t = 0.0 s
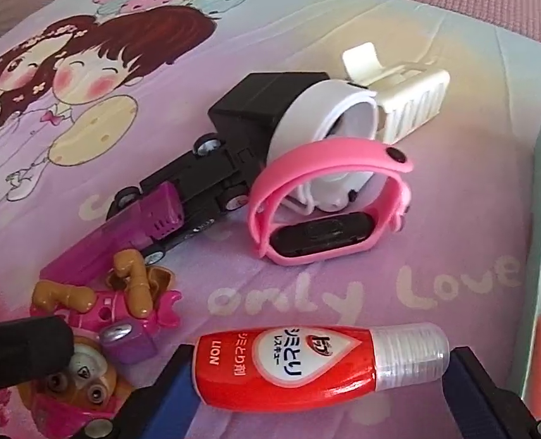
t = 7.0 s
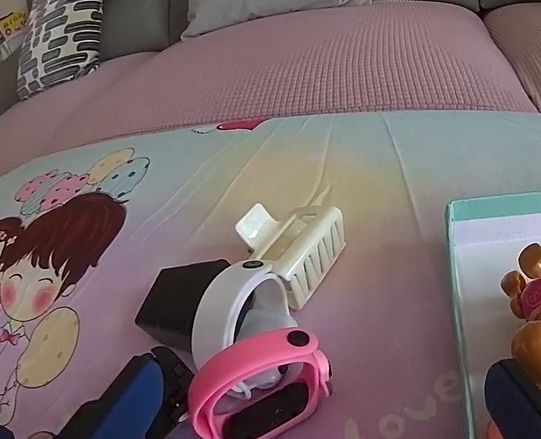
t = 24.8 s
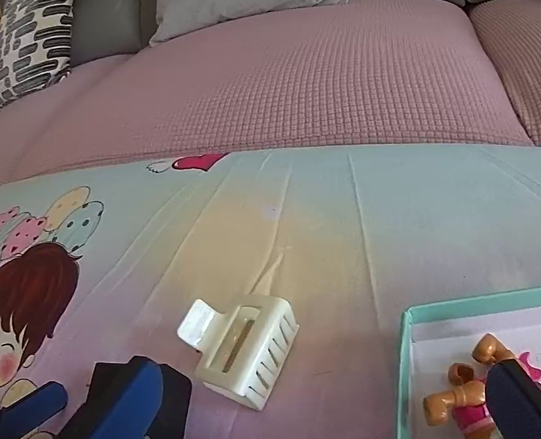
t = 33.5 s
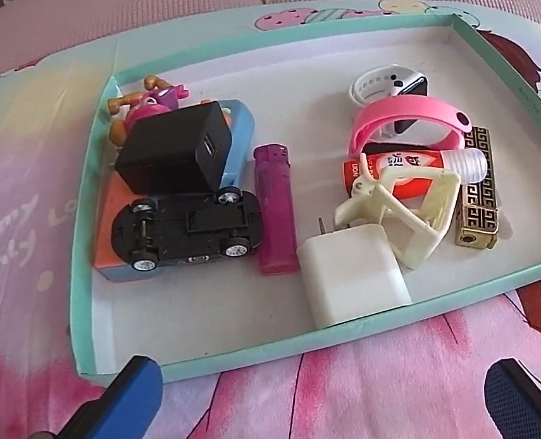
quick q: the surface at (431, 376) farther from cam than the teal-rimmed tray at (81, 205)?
Nope
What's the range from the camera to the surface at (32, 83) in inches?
14.1
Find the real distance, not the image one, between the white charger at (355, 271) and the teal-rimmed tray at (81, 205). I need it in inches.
6.0
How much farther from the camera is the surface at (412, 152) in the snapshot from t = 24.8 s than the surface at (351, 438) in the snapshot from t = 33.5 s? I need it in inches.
5.1
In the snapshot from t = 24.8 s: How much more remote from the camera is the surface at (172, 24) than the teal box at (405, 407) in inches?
22.2
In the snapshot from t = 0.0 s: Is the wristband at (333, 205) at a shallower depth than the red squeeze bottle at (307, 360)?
Nope
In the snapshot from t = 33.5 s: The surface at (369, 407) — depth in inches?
5.9
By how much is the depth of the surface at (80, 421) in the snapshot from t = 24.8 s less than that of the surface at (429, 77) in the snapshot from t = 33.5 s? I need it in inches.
7.5
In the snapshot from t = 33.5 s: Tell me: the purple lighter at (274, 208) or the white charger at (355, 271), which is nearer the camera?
white charger
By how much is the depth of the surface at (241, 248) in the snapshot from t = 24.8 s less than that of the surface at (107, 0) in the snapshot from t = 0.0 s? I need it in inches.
4.9
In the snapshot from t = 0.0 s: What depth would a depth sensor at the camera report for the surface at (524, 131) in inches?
7.2
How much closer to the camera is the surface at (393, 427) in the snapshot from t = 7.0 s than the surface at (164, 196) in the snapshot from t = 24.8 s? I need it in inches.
7.1
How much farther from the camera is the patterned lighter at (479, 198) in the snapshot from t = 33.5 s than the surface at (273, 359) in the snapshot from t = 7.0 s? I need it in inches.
2.0
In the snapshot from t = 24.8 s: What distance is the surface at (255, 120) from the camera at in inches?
15.4
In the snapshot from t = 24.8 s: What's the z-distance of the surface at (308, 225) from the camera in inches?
9.7
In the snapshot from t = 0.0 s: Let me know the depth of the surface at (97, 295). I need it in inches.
5.2
